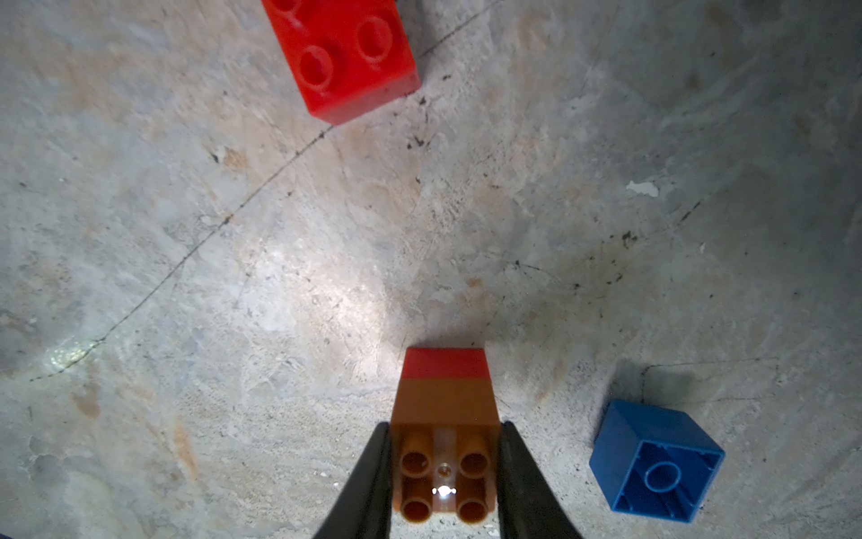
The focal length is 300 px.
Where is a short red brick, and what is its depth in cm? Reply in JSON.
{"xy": [443, 363], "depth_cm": 10.7}
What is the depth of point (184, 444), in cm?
12.4
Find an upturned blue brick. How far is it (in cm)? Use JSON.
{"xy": [658, 461], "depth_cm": 10.5}
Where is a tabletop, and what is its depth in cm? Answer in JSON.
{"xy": [233, 280], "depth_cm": 10.5}
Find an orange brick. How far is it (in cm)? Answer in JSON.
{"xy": [445, 406], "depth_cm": 8.9}
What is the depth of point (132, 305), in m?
0.107
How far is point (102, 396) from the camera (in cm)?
11.7
